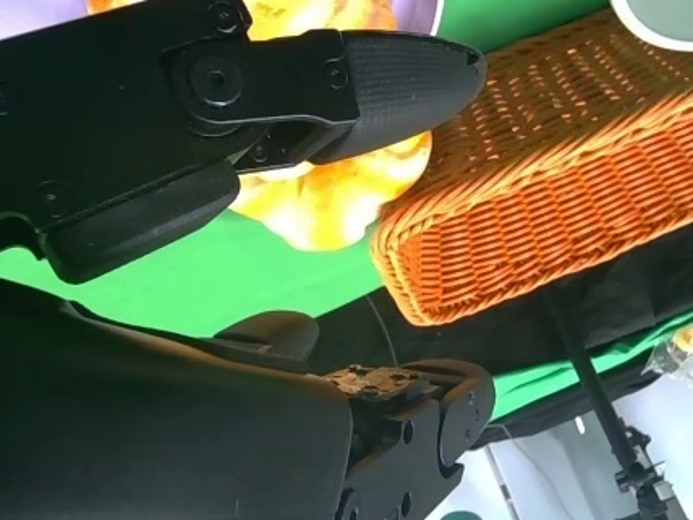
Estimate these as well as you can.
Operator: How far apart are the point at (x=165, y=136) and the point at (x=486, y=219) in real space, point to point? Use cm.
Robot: 37.7cm
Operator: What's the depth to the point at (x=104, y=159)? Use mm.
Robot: 73mm
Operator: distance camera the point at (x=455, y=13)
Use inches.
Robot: 11.3in
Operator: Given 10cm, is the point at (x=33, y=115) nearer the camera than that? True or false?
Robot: true
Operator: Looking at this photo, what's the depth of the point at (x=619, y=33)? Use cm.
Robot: 31.0cm
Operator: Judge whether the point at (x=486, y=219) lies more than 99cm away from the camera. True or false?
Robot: false
